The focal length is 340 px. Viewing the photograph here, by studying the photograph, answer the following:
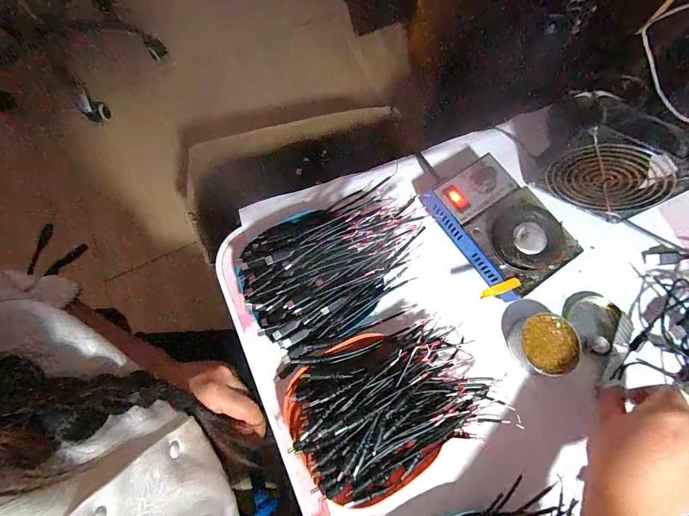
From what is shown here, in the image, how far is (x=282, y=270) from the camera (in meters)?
0.34

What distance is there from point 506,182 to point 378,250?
17.1 cm

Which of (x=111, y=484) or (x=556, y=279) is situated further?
(x=556, y=279)

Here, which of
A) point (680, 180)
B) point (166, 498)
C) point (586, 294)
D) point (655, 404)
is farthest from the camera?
point (586, 294)

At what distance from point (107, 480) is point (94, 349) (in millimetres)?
94

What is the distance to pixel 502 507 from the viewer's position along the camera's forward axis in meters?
0.31

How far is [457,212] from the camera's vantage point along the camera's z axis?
1.241ft

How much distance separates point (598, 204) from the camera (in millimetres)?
404

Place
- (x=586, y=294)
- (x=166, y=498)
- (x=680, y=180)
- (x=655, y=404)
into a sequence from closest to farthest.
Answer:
(x=166, y=498) → (x=655, y=404) → (x=680, y=180) → (x=586, y=294)

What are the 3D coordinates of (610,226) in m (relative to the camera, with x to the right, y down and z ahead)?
(0.326, -0.038, 0.419)

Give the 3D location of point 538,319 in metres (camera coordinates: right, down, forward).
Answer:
(0.206, 0.065, 0.364)

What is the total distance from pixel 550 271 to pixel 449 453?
215mm

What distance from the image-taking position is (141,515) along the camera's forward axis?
228mm

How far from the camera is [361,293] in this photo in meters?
0.35

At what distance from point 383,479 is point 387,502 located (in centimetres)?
3.7

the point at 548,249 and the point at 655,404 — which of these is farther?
the point at 548,249

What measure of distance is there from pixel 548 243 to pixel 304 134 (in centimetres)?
53.7

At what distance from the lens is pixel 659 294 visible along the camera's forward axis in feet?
1.31

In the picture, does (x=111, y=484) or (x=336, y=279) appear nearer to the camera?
(x=111, y=484)

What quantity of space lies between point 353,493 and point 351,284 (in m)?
0.19

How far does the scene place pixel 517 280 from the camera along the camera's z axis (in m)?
0.35

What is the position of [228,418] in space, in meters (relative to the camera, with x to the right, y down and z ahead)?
(-0.116, 0.160, 0.342)

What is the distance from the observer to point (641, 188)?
36.1 cm
